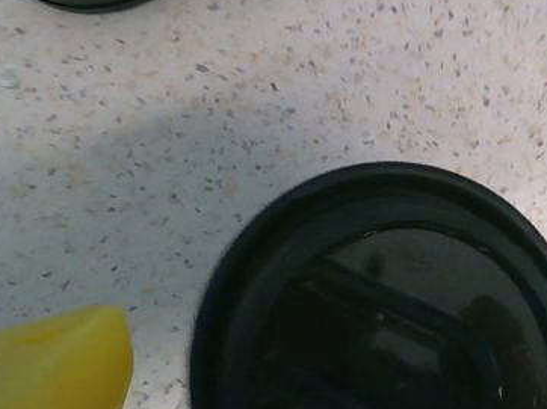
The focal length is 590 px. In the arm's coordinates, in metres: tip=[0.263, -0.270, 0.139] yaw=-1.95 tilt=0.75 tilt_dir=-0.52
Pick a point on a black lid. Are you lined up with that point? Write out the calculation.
Black lid: at (390, 331)
Spot straight below the gripper: (345, 328)
Error right in the picture: about 0.009 m
Error up in the picture: about -0.001 m
Picture right, in the arm's axes = (cos(yaw), sin(yaw)) = (cos(-1.95), sin(-1.95)) = (-0.370, -0.929)
Picture up, in the arm's axes = (-sin(yaw), cos(yaw)) = (0.929, -0.370)
Move = error right * picture right + error up * picture up = 0.009 * (-0.370, -0.929) + (-0.001) * (0.929, -0.370) = (-0.004, -0.008) m
New position = tip + move = (0.263, -0.270) + (-0.004, -0.008) = (0.259, -0.278) m
Length of the move = sqrt((-0.004)^2 + (-0.008)^2) = 0.009 m
Lined up (within 0.02 m)? 0.009 < 0.02, so yes
